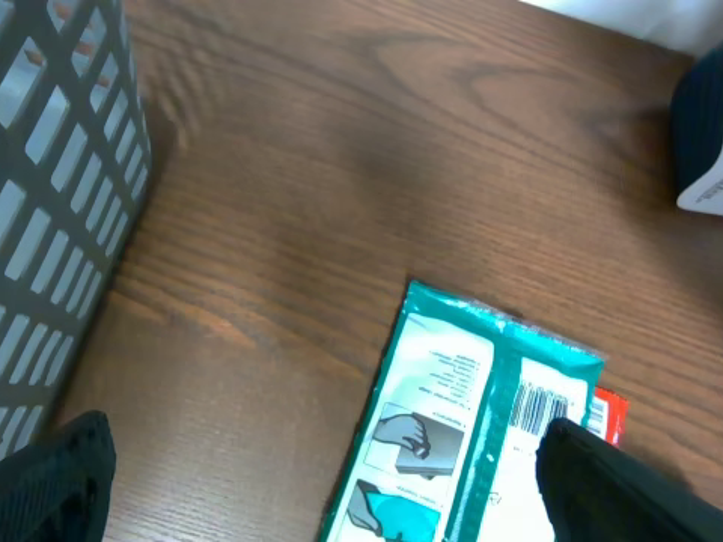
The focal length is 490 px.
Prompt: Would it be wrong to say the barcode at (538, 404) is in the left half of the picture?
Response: yes

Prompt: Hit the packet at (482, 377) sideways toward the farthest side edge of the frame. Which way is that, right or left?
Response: left

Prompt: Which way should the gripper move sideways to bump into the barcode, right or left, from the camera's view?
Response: right

